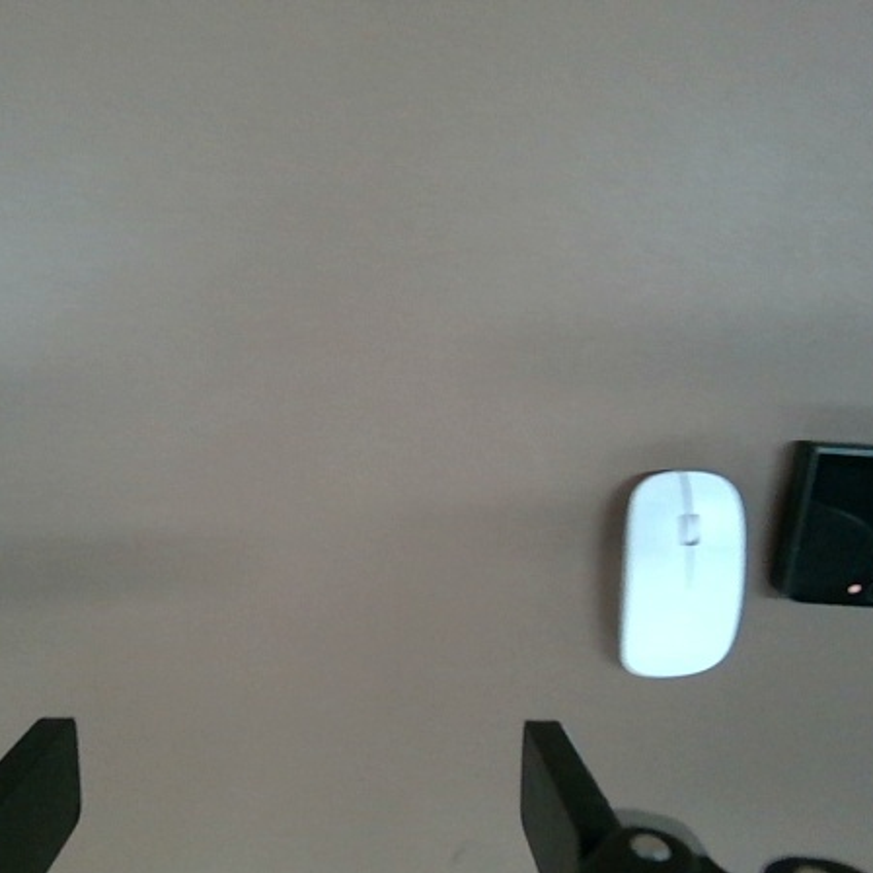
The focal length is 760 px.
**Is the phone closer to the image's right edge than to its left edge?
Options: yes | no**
yes

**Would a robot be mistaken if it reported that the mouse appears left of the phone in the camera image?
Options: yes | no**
no

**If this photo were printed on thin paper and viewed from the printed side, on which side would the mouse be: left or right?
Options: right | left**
right

